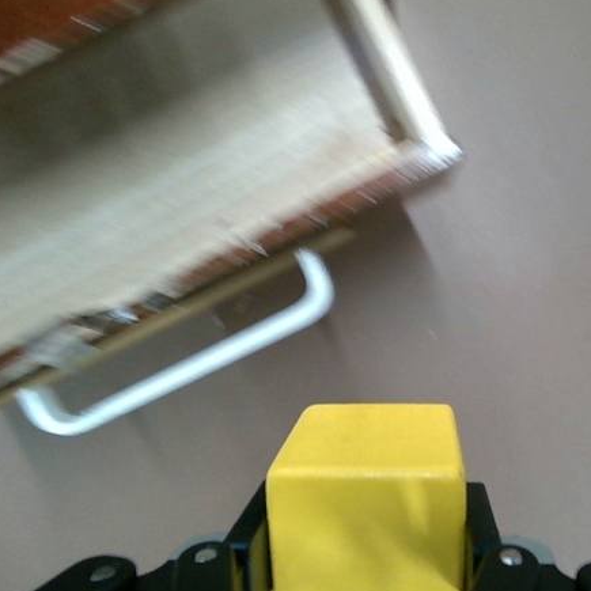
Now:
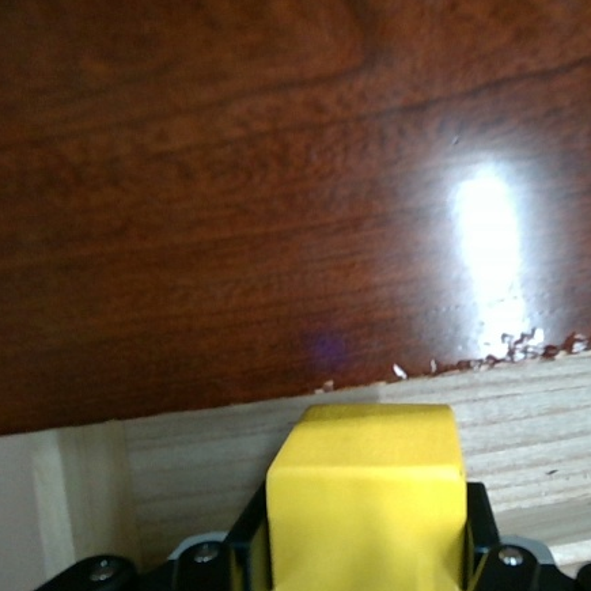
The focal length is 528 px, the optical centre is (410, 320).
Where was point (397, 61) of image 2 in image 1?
out of view
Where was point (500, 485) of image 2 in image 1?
[182, 250]
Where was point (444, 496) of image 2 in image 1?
moved
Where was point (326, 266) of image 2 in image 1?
out of view
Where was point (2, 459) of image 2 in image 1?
out of view
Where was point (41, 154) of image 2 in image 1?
out of view
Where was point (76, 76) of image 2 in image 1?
out of view
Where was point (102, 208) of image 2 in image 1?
out of view
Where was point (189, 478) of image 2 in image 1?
out of view
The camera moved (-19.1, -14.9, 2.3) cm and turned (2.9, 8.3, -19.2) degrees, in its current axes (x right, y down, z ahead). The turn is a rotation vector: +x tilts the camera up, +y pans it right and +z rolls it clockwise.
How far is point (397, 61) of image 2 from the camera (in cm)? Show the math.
Same point in image 1: out of view, so can't triangulate
Estimated depth ≈ 15.3 cm
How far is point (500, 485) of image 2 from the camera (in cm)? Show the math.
Same point in image 1: (182, 250)
Lens distortion: small
Corrected for the turn = (182, 250) rotated by (-2.9, -8.3, 19.2) degrees = (123, 184)
Parallax in x = 123 - 500 = -377 px
Pixels from centre = 123 - 410 = -287 px
Depth = (focal length · move right - pixels from centre · move ahead) / parallax = (528 · (-19.1) - (-287) · 2.3) / (-377) = (-10084.8 - (-660.1)) / (-377) = -9424.7 / (-377) = 25.0 cm
